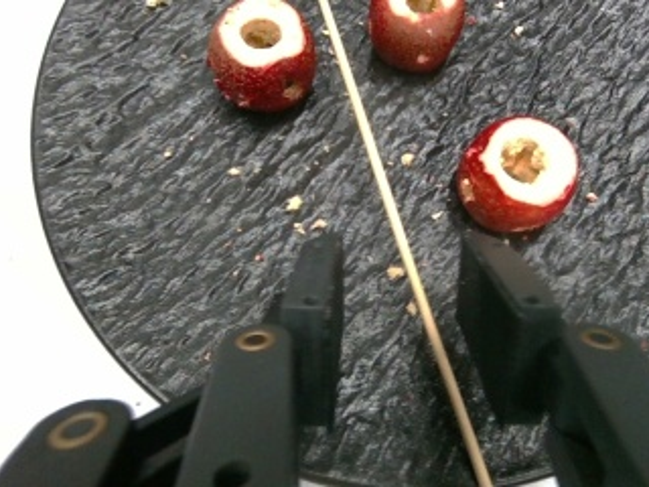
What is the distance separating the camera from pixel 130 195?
0.12 metres

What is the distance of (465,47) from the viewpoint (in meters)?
0.14

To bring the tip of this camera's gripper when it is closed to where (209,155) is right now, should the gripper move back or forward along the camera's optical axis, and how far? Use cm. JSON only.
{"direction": "forward", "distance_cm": 1.9}

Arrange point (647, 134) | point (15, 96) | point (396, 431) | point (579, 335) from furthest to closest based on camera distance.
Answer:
point (15, 96), point (647, 134), point (396, 431), point (579, 335)

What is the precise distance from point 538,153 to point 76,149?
4.88 inches

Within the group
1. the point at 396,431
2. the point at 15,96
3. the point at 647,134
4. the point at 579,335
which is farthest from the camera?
the point at 15,96

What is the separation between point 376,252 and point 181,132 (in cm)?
6.7

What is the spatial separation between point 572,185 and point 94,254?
124 millimetres

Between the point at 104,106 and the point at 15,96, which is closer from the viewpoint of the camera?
the point at 104,106

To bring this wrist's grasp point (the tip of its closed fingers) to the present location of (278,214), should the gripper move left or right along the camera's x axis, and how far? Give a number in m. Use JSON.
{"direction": "left", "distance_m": 0.031}

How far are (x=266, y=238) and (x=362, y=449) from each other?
0.06 meters

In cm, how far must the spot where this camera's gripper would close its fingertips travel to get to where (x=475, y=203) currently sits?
2.9

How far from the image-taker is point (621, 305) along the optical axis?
112mm

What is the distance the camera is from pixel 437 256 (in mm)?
123

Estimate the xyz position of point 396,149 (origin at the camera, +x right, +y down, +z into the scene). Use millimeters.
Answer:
(22, -29, 133)

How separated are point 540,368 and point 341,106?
0.10m

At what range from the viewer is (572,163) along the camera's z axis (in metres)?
0.11

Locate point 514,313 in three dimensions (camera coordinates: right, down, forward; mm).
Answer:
(31, 11, 70)

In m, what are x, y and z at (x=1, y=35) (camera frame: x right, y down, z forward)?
(-0.111, -0.071, 0.159)

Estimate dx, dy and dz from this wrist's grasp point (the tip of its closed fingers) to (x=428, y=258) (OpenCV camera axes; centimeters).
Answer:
(1.1, -0.3, 1.1)

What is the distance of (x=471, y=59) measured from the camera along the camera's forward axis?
5.51 inches

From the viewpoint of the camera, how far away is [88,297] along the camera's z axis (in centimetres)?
11.1

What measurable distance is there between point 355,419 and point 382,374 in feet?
0.04

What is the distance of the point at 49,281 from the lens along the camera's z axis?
0.14 m

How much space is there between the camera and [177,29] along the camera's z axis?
0.455ft

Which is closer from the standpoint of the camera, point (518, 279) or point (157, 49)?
point (518, 279)

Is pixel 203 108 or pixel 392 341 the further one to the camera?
pixel 203 108
